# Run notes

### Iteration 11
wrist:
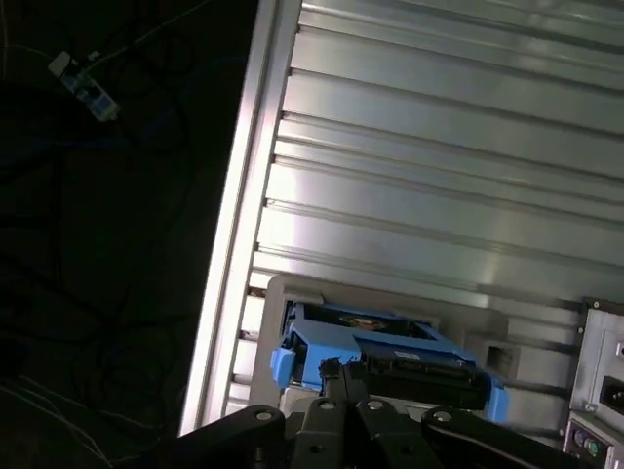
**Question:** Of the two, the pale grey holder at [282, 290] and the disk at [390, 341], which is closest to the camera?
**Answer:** Pretty sure it's the disk.


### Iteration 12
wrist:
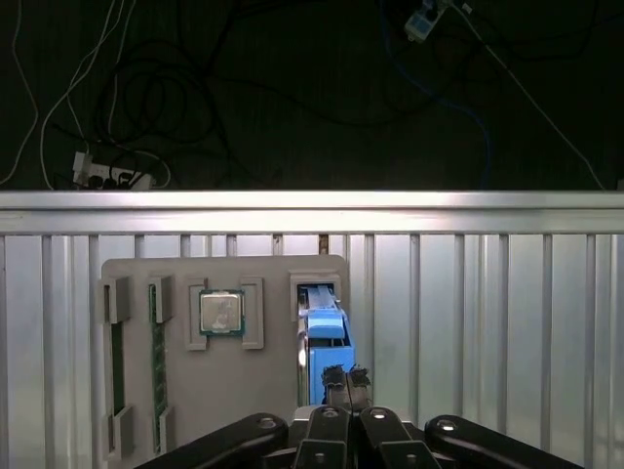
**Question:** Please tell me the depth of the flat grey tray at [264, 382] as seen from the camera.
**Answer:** Estimated at 326mm.

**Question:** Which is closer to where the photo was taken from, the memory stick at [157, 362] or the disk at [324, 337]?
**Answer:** The disk, I think.

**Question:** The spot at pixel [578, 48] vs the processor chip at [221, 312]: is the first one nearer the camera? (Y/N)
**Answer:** N.

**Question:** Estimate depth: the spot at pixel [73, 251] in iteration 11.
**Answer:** Roughly 1142mm from the viewpoint.


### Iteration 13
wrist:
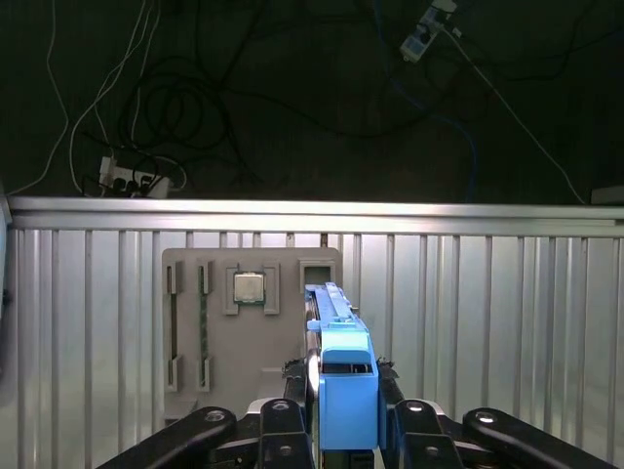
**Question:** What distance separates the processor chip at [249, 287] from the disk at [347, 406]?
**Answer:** It's about 315mm.

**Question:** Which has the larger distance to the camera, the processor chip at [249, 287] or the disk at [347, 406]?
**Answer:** The processor chip, it's more distant.

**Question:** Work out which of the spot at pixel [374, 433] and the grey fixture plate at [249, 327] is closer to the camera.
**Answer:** The spot at pixel [374, 433] is in front.

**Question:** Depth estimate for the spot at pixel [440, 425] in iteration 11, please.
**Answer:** Depth: 103mm.


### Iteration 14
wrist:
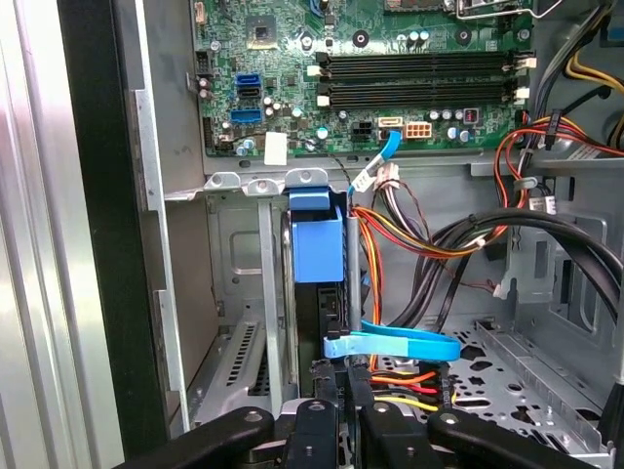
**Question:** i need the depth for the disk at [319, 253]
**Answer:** The camera is 163mm from the disk at [319, 253].

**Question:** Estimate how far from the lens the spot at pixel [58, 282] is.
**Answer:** Around 327mm.

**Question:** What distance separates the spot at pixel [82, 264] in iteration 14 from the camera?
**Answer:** 324mm, roughly.

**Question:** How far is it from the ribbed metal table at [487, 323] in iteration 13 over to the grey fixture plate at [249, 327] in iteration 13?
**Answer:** My estimate is 286mm.

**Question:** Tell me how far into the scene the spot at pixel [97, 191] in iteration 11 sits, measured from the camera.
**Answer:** Roughly 1145mm.

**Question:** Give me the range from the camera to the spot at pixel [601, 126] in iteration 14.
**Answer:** Around 300mm.

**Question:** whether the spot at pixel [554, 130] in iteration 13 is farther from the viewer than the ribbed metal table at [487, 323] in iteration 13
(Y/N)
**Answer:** Y.

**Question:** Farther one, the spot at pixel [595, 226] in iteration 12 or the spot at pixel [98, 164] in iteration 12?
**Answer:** Farther: the spot at pixel [98, 164] in iteration 12

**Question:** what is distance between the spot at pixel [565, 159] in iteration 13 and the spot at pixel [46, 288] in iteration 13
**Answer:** 1498mm

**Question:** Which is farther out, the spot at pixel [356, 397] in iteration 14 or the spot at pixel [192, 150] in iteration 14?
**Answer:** The spot at pixel [192, 150] in iteration 14, by depth.

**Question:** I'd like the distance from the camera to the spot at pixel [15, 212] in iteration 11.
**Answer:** The depth is 1129mm.

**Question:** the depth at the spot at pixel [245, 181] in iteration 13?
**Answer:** The camera is 1276mm from the spot at pixel [245, 181] in iteration 13.

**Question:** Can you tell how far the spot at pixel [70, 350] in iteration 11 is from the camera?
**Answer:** Its depth is about 1151mm.

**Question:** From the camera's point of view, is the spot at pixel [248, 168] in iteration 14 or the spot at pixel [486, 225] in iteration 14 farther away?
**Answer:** The spot at pixel [248, 168] in iteration 14, it's more distant.

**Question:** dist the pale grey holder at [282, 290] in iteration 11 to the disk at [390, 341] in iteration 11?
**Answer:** My estimate is 134mm.

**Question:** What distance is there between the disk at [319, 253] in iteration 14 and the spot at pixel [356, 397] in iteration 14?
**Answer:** About 60mm apart.

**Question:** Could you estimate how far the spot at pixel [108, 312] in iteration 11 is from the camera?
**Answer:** Maybe 1151mm.

